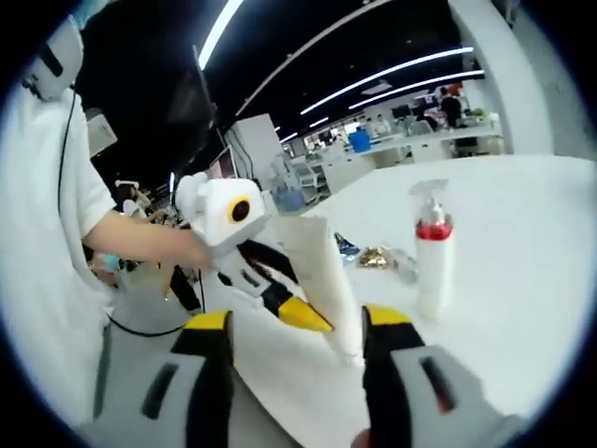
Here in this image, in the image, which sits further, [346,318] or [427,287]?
[427,287]

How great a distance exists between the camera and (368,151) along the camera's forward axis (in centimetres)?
251.0

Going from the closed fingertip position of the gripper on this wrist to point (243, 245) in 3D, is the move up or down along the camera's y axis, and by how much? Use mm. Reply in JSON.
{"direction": "up", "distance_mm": 30}

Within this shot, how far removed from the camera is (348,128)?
488.8 cm

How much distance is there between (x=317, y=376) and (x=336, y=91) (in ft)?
17.900

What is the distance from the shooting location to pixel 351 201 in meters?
0.747

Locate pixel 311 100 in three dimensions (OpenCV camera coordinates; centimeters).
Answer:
(38.8, -336.5, 462.0)

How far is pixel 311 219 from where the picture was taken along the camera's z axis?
12.4cm

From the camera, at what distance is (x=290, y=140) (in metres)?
5.379

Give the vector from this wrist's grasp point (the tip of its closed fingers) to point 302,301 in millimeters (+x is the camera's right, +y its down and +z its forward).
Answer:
(-6, 14, 34)

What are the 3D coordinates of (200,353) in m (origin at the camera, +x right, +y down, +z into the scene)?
(-0.040, 0.054, 0.061)

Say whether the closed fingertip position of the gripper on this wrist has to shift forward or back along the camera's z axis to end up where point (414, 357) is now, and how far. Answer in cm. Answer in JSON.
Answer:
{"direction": "back", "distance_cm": 7.6}

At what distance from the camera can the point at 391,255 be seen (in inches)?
12.04

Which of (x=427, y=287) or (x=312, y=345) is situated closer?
(x=427, y=287)

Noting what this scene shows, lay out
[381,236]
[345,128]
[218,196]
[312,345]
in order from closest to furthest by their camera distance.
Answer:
[218,196] → [312,345] → [381,236] → [345,128]

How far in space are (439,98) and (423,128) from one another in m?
1.600

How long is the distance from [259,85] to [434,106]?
387.0 cm

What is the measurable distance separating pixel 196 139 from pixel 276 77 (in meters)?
3.477

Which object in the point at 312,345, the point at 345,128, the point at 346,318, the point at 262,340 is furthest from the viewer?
the point at 345,128

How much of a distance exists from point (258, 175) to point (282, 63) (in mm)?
2673

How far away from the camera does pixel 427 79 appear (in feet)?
10.406

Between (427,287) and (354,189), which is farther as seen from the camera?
(354,189)

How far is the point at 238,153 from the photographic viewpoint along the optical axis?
4.656 metres

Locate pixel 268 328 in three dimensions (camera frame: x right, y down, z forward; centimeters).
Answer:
(-4.8, 17.7, 29.2)

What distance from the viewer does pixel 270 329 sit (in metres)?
0.289

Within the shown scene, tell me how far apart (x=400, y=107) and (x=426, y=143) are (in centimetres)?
312.6

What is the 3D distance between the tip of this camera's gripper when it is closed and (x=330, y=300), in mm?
19
